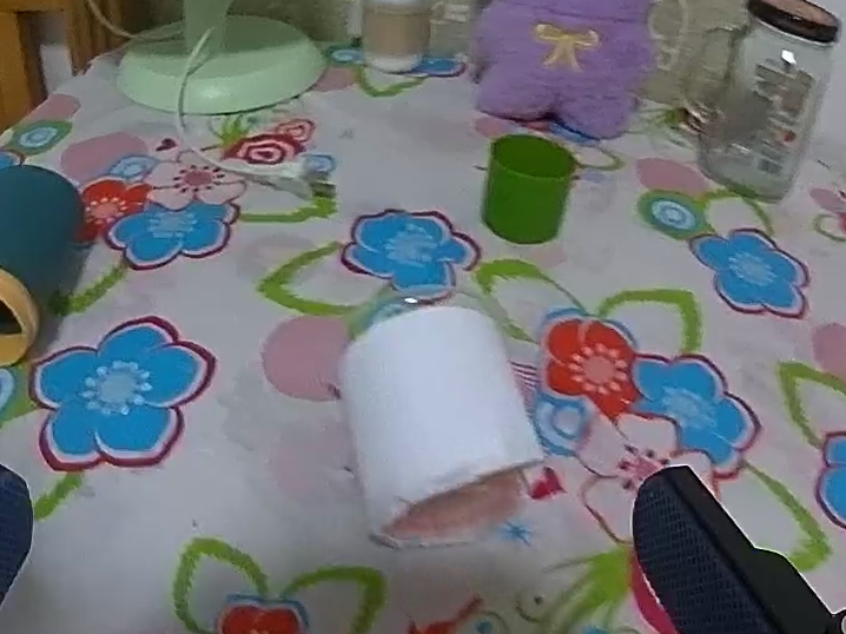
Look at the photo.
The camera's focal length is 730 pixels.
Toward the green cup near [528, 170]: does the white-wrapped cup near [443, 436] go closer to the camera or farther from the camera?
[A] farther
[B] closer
A

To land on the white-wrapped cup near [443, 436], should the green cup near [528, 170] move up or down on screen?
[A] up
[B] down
B

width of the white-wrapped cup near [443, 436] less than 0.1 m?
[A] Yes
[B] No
A

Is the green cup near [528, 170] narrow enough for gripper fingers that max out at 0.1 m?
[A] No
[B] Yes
B

